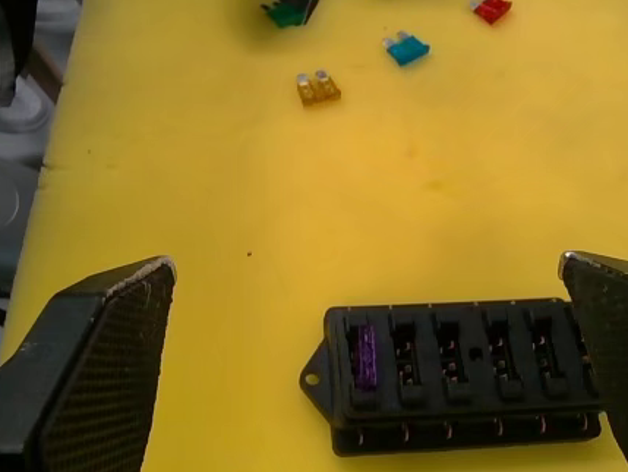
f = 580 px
- Any idea how far the spot at (596, 312) is from the spot at (328, 46)? In m, please. Tell me briefly.
- 0.228 m or so.
- Any idea how far the purple fuse near (362, 355) is from the spot at (403, 245)? In m, please. Tell me briefly.
- 0.072 m or so.
- Any idea how far the spot at (311, 148) is from the spot at (299, 104)? In m, please. Tell me briefly.
- 0.026 m or so.
- Any idea how far the spot at (451, 230) is from the spot at (404, 200)? In m, please. Tell me briefly.
- 0.024 m or so.
- I want the one farther from the camera, the purple fuse near (362, 355) or the spot at (311, 148). Answer in a sentence.
- The spot at (311, 148) is further.
- farther from camera: the spot at (596, 312) than the spot at (451, 230)?
- nope
